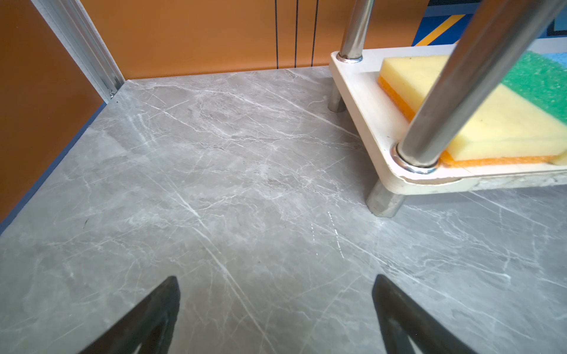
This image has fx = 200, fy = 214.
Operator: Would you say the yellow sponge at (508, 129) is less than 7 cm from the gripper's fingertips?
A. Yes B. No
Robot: B.
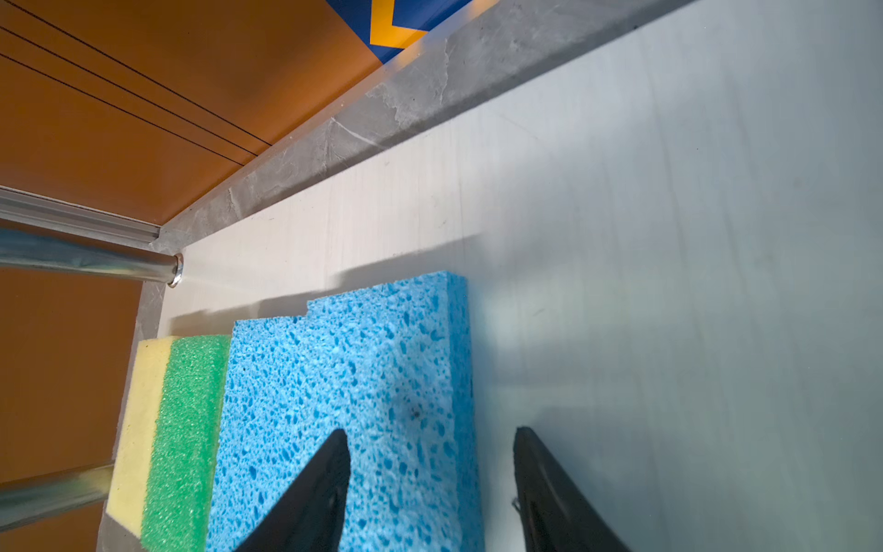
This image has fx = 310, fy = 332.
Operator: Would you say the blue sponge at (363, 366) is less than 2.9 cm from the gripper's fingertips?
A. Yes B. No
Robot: B.
